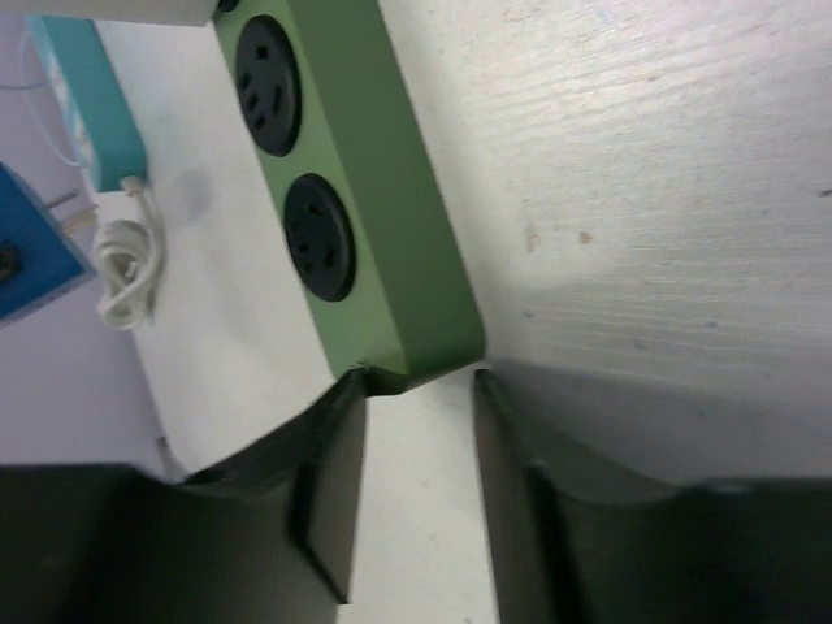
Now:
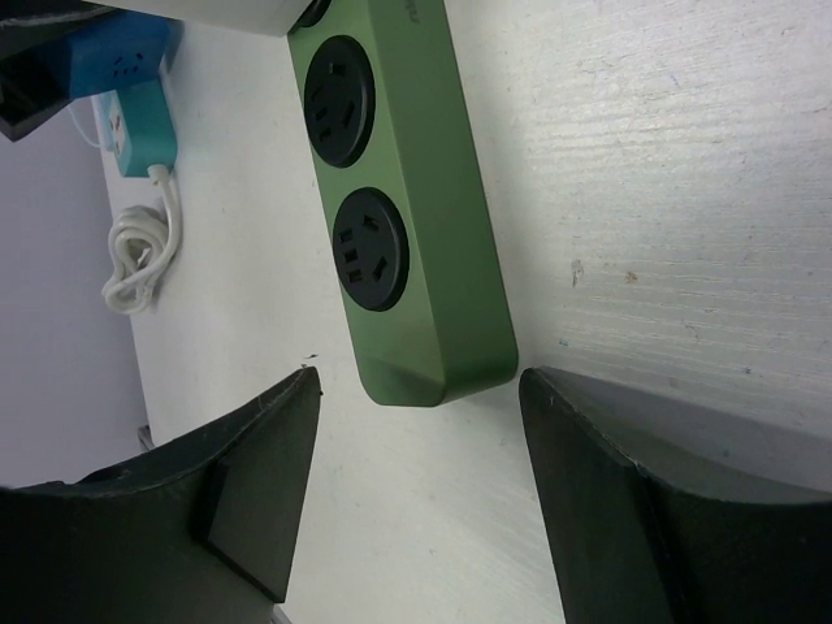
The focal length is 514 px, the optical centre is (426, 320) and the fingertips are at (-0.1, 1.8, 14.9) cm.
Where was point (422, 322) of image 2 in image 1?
[377, 310]
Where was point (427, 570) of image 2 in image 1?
[429, 557]
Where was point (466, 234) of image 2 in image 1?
[415, 212]
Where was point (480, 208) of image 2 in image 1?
[429, 183]
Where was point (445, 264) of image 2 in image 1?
[395, 246]
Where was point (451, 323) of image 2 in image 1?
[410, 305]
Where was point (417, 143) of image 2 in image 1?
[351, 121]
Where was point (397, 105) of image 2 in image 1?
[322, 83]
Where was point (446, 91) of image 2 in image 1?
[378, 62]
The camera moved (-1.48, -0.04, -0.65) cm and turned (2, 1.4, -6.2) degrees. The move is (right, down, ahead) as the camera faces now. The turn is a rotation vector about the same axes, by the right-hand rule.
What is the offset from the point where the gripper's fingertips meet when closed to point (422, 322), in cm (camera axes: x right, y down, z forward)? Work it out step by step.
Match in image 1: (377, 310)
Lens distortion: small
With the camera's turn undone = (377, 310) rotated by (-2, -1.4, 6.2) degrees = (365, 322)
Disparity in x = 365 - 422 = -57 px
Pixels from centre = 365 - 426 = -61 px
Depth = (focal length * move right - pixels from centre * move ahead) / disparity = (514 * (-1.48) - (-61) * (-0.65)) / (-57) = (-760.72 - 39.65) / (-57) = -800.37 / (-57) = 14.0 cm
Right of the camera = (x - centre x) * depth / focal length = (422 - 426) * 14.0 / 514 = -0.1 cm
Down from the camera = (y - centre y) * depth / focal length = (322 - 320) * 14.0 / 514 = 0.1 cm
Offset = (right, down, depth) - fingertips = (-0.1, 0.1, 14.0) - (-0.1, 1.8, 14.9) = (0.0, -1.7, -0.9) cm
Would closing now pinch that exact spot? maybe
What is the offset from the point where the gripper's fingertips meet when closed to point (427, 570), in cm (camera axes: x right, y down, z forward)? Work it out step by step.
Match in image 1: (429, 557)
Lens distortion: small
With the camera's turn undone = (429, 557) rotated by (-2, -1.4, 6.2) degrees = (389, 578)
Disparity in x = 389 - 427 = -38 px
Pixels from centre = 389 - 426 = -37 px
Depth = (focal length * move right - pixels from centre * move ahead) / disparity = (514 * (-1.48) - (-37) * (-0.65)) / (-38) = (-760.72 - 24.05) / (-38) = -784.77 / (-38) = 20.7 cm
Right of the camera = (x - centre x) * depth / focal length = (427 - 426) * 20.7 / 514 = 0.0 cm
Down from the camera = (y - centre y) * depth / focal length = (570 - 320) * 20.7 / 514 = 10.1 cm
Offset = (right, down, depth) - fingertips = (0.0, 10.1, 20.7) - (-0.1, 1.8, 14.9) = (0.1, 8.3, 5.8) cm
Would closing now pinch that exact spot? no
